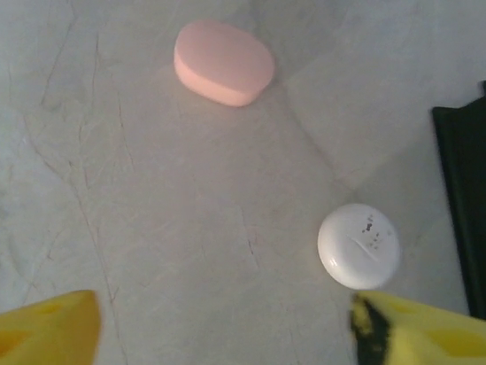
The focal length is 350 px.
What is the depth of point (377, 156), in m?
0.237
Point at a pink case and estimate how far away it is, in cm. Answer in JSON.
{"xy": [222, 62], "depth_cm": 19.8}
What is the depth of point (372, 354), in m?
0.082
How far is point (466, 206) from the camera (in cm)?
23.2
